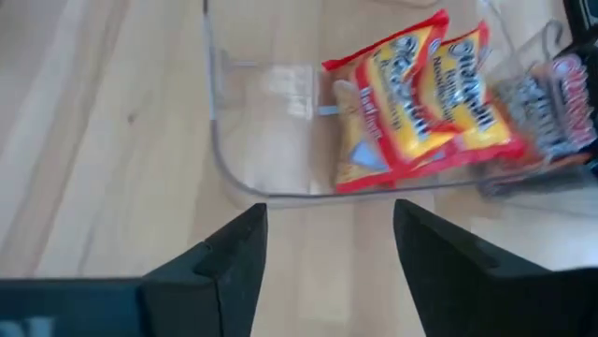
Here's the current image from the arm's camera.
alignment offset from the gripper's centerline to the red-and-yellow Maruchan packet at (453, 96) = 4.2in to the right, 1.0in up
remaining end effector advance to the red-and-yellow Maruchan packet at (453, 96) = 5.5in
